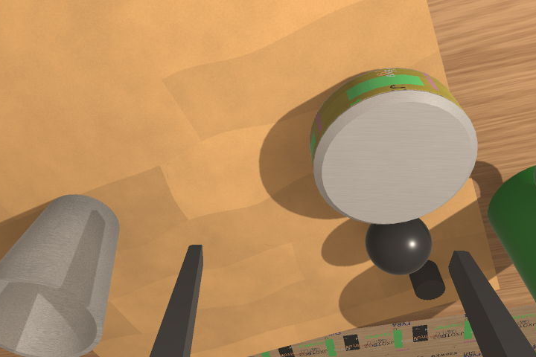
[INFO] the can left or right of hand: Right
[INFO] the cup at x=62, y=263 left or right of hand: Left
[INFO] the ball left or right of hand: Right
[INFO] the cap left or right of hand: Right
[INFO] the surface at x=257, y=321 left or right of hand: Left
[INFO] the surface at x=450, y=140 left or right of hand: Right
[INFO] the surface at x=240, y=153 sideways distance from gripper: 3 cm left
